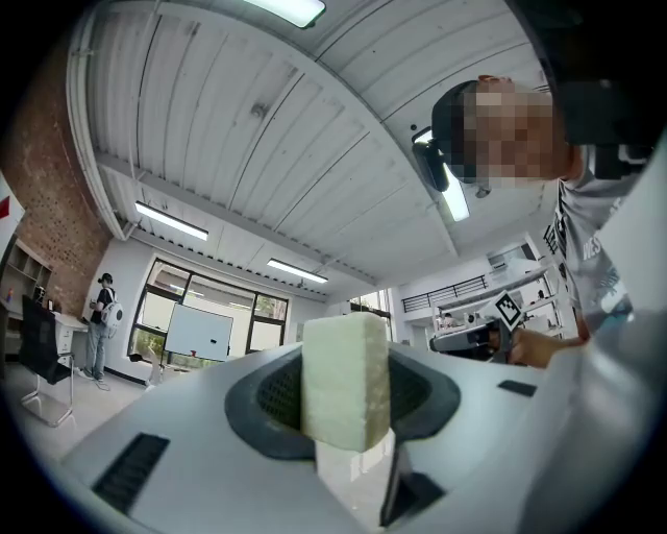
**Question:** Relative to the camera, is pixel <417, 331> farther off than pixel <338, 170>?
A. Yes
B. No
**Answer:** A.

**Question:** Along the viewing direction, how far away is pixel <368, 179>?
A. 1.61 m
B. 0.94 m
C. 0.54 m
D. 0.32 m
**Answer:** A.

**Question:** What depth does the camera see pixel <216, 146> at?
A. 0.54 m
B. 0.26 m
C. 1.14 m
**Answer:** C.

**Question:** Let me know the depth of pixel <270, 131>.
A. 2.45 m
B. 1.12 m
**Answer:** B.

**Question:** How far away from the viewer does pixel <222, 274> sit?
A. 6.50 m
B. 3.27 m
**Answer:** B.

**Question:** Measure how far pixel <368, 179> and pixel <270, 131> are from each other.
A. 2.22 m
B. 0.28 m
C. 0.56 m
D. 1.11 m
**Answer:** D.

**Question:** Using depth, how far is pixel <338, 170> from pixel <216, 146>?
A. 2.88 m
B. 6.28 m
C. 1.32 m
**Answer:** C.

